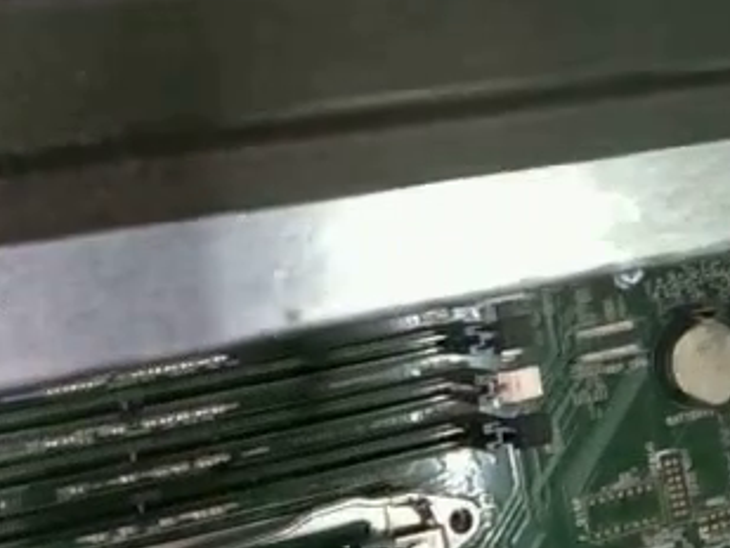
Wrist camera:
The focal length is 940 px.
closer to viewer point (468, 17) vs point (634, 298) ... point (468, 17)
farther of point (131, 539) and point (679, 537) ... point (679, 537)
nearer to lens (point (225, 499) / point (653, 376)) ... point (225, 499)
viewer distance to point (303, 480) ... 19.7 cm
d(point (303, 480), point (653, 376)) ... 8.7 cm
true distance point (225, 499) to point (468, 17) ... 15.8 cm
